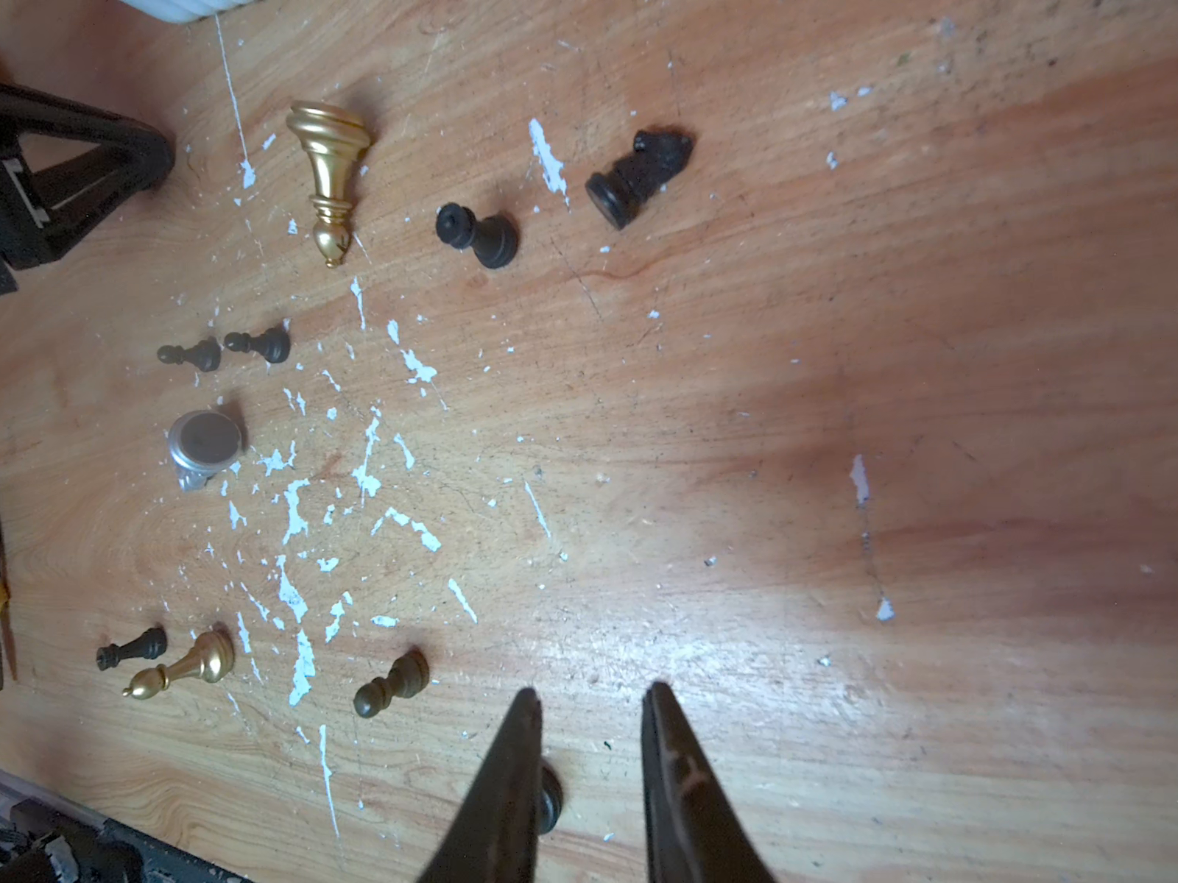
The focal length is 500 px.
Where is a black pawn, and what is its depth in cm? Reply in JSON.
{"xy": [489, 234], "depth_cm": 17.0}
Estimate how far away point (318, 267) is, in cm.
22.8
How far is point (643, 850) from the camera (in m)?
0.169
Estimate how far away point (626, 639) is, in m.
0.169
